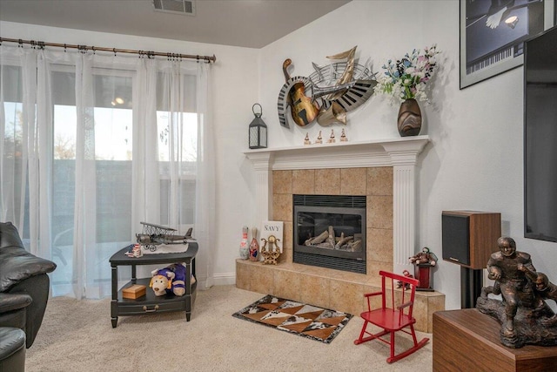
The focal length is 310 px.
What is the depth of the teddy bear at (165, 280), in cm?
264.3
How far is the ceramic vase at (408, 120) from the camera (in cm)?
238.3
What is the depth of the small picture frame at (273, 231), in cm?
335.6
